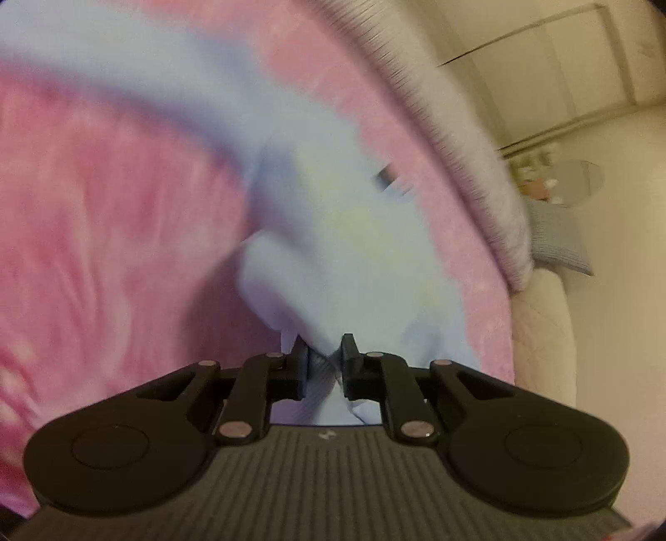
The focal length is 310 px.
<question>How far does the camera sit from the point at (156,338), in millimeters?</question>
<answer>~172 mm</answer>
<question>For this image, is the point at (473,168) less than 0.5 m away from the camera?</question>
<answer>no</answer>
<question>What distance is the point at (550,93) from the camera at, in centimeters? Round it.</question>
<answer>~151 cm</answer>
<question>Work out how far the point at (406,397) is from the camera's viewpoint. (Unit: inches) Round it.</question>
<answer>~3 in</answer>
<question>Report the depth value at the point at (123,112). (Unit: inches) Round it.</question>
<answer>~7 in</answer>
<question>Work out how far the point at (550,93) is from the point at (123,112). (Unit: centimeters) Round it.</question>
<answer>~243 cm</answer>
